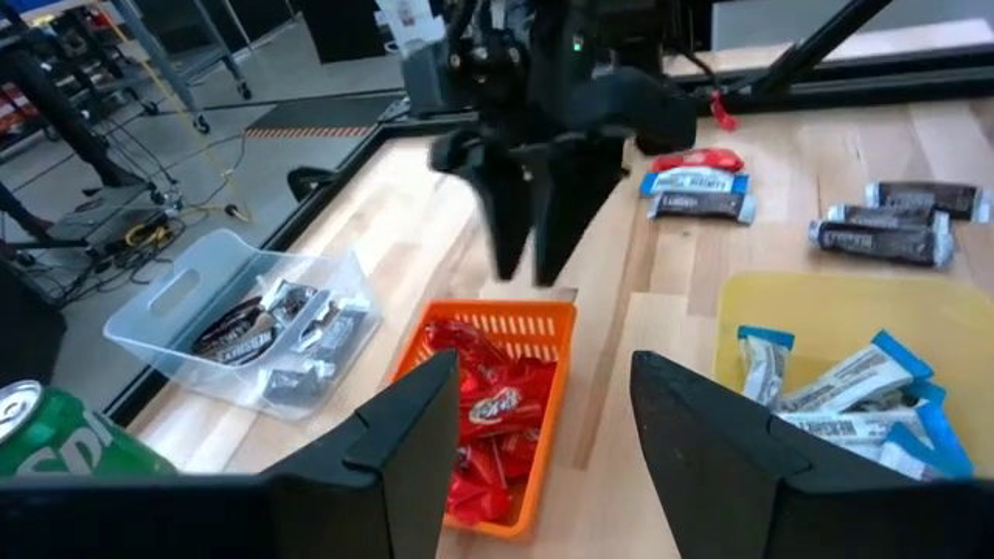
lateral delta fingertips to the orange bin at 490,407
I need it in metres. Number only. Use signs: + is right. -0.018
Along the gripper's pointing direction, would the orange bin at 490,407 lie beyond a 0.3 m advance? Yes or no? No
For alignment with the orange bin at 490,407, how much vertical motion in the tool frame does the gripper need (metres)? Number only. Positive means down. 0.116
